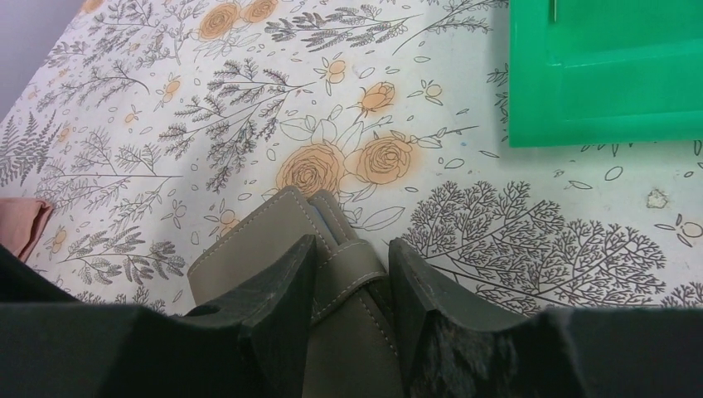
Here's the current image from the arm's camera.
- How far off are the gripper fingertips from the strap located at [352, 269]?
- 1.3cm.
